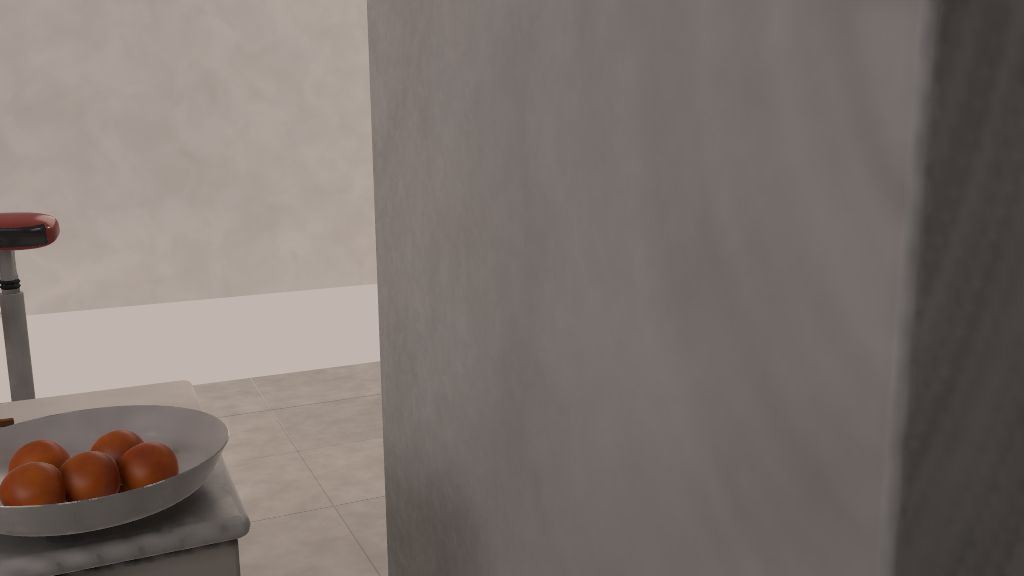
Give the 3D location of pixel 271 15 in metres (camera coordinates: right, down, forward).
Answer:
(-1.818, -2.060, 6.803)

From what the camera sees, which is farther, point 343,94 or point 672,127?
point 343,94

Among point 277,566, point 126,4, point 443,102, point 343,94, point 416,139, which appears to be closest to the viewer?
point 443,102

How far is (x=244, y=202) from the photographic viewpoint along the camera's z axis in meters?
6.951

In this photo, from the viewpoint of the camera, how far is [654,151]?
121.1 centimetres

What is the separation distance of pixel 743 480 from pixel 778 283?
25.7cm

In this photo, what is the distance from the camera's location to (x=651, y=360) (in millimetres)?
1263

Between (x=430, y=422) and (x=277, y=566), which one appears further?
(x=277, y=566)

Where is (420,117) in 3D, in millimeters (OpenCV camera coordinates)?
(-206, -383, 2023)

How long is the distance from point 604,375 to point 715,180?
40.4 cm

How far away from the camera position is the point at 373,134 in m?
2.358

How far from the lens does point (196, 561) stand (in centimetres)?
141.0

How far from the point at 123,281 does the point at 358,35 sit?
260.0 centimetres

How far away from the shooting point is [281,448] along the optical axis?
3838 millimetres

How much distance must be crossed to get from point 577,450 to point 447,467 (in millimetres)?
653

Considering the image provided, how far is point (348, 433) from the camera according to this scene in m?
4.012

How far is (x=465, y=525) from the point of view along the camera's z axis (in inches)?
78.63

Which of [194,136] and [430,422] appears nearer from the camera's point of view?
[430,422]

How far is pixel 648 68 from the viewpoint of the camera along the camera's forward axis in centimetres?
120.6

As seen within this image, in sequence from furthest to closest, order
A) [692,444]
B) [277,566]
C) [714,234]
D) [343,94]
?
[343,94] → [277,566] → [692,444] → [714,234]

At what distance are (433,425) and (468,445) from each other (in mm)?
217

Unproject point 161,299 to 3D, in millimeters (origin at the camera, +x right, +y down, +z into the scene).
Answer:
(-2653, 87, 6811)

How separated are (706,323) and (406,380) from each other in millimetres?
1274
